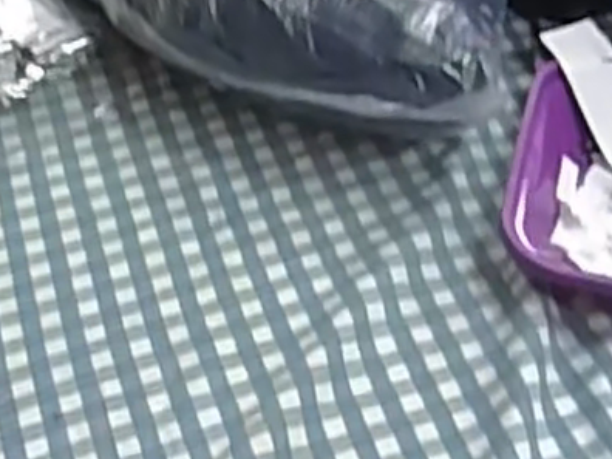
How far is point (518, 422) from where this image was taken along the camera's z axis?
507 millimetres

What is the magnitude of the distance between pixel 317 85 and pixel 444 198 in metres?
0.098

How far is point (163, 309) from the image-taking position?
1.906ft

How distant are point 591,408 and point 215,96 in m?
0.315

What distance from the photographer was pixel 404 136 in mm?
655

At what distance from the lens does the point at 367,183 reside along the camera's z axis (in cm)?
64.0

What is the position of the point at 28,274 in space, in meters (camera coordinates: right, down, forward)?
(-0.151, 0.024, 0.604)

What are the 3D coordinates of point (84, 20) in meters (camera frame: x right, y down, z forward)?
(-0.142, -0.135, 0.710)

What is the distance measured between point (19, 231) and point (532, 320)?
0.955ft

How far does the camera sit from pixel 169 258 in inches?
23.83

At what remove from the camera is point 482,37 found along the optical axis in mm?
589

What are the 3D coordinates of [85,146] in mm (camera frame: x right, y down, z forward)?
(-133, -51, 670)

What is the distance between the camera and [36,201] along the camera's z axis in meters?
0.642

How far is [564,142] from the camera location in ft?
2.087

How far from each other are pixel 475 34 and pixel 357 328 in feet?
0.565

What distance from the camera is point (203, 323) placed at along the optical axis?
573mm
